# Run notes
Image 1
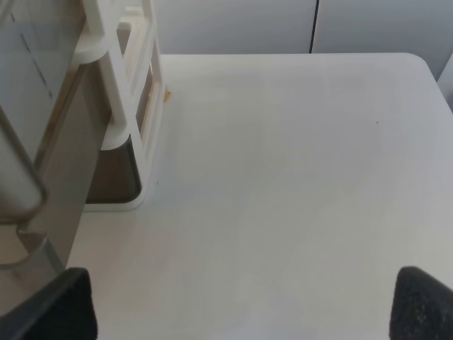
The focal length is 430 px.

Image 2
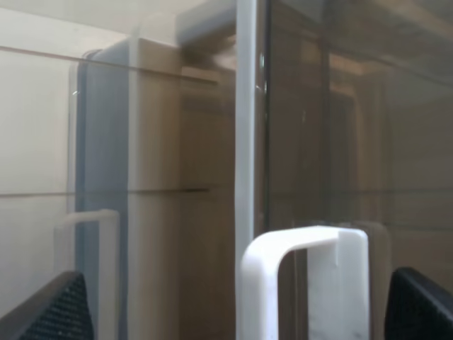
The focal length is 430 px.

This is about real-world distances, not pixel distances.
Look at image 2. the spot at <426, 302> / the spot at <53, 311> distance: 8.2 cm
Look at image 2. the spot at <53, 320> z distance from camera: 9.6 cm
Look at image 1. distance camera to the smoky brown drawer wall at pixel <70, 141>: 30.2 cm
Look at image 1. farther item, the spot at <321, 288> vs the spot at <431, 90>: the spot at <431, 90>
